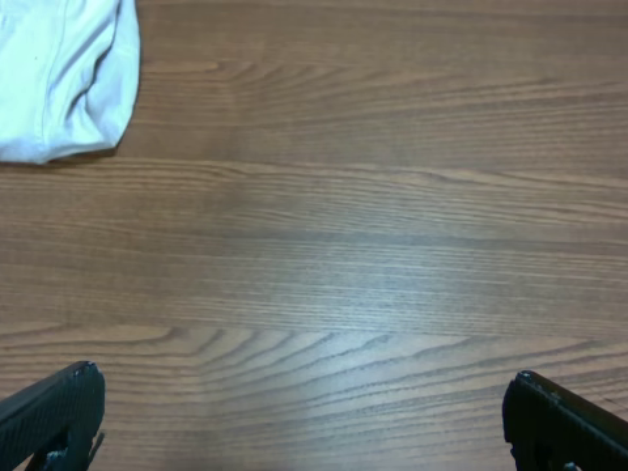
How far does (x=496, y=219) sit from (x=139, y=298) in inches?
13.14

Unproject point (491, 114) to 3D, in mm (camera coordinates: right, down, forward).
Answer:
(186, -127, 448)

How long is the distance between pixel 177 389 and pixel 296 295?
0.403 ft

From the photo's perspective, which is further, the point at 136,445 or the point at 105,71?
the point at 105,71

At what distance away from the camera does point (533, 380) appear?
8.7 centimetres

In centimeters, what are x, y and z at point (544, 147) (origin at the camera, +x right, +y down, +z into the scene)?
(23.6, -9.1, 43.6)

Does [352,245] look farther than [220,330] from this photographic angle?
Yes

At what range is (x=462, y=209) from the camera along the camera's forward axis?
0.407 meters

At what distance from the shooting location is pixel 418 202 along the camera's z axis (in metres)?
0.408

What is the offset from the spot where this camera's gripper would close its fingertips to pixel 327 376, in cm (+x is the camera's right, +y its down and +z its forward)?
(1.3, 8.1, 25.3)

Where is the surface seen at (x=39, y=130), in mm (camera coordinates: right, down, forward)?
(-241, -93, 367)

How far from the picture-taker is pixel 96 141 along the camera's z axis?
383 mm

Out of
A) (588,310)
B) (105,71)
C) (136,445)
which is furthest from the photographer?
(105,71)

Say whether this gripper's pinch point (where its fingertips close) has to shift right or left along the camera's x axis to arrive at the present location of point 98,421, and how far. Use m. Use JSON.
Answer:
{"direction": "left", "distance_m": 0.046}

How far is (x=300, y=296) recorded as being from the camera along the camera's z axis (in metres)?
0.370

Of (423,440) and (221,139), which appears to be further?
(221,139)

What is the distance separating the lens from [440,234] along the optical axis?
0.397 m

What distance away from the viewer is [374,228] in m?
0.396

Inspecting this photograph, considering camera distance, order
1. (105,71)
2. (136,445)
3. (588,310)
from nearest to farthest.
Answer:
1. (136,445)
2. (588,310)
3. (105,71)

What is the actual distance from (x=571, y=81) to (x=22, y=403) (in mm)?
555

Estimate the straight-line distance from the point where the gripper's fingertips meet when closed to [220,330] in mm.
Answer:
276

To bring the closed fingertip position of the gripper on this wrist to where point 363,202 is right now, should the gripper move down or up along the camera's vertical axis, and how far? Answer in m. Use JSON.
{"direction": "up", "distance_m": 0.066}

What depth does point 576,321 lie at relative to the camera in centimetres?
37.4

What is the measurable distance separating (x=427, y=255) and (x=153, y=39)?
37.2 cm

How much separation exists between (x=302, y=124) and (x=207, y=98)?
0.104 metres

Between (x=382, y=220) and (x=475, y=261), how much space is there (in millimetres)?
92

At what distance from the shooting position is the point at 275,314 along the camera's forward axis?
0.363 meters
